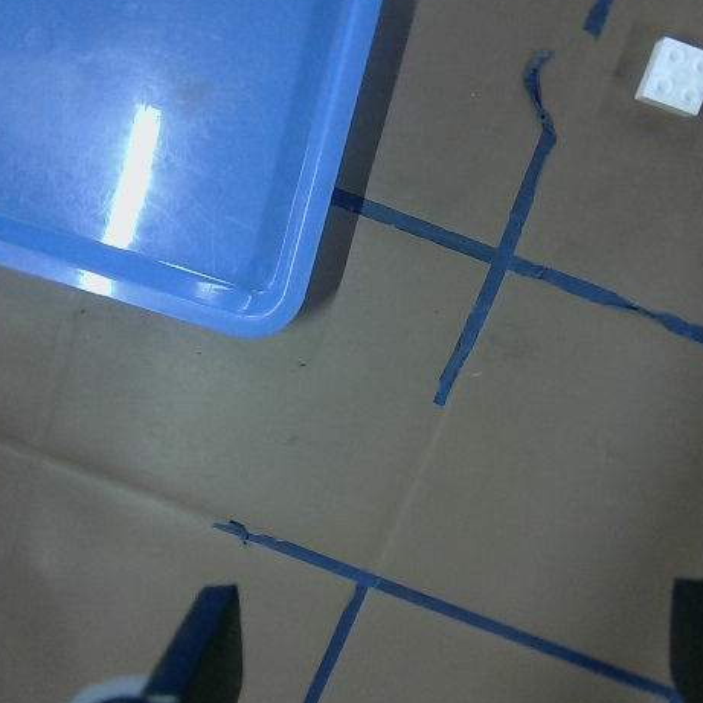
Quick one: lateral offset from the jaws to the white block near 679,75?
Answer: right by 14.5 cm
From the hand camera, give the white block near 679,75's vertical offset from the gripper centerline.
Answer: up by 18.7 cm
fingertips to the white block near 679,75, forward component along the gripper's pointing direction only?
Answer: 25.5 cm
